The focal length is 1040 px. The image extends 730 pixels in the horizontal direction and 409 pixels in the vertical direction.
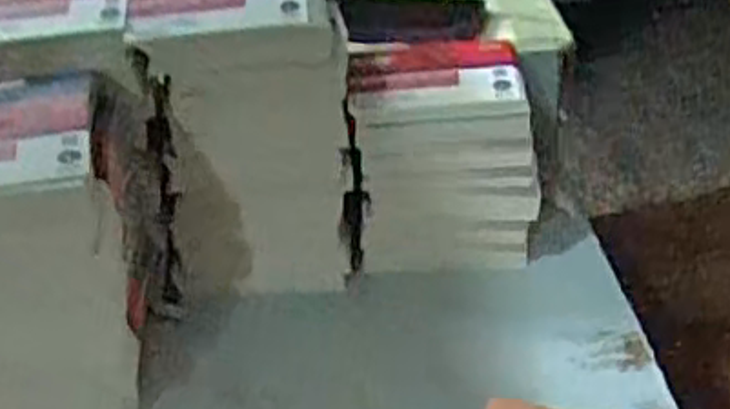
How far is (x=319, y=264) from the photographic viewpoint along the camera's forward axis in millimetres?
621

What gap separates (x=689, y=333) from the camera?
96.3cm

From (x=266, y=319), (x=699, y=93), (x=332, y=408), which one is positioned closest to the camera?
(x=332, y=408)

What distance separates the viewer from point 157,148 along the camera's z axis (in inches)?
23.16

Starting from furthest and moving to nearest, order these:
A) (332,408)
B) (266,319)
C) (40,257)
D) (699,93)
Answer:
(699,93) > (266,319) > (332,408) > (40,257)

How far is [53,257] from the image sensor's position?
18.54 inches

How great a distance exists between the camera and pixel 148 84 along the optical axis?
575mm

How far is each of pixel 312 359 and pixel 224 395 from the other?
5.3 cm

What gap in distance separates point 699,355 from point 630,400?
0.468 metres

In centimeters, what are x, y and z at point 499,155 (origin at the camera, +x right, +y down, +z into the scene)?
(7.8, -2.8, 60.9)

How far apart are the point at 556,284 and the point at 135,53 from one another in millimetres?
278

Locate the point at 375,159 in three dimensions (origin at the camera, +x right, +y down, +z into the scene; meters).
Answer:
(0.006, -0.026, 0.602)

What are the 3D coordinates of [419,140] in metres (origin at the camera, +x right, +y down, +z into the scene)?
(0.031, -0.037, 0.602)

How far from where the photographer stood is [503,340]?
58.2 cm

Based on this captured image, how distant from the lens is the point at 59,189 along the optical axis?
446 millimetres

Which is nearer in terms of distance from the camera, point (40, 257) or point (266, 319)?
point (40, 257)

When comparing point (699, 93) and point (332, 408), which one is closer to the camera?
point (332, 408)

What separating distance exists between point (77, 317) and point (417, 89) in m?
0.233

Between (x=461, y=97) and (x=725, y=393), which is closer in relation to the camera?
(x=461, y=97)

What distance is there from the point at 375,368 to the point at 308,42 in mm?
179

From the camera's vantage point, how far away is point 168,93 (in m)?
0.578

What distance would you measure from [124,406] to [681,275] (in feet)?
1.870

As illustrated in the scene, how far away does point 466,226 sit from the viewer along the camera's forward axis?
624 millimetres
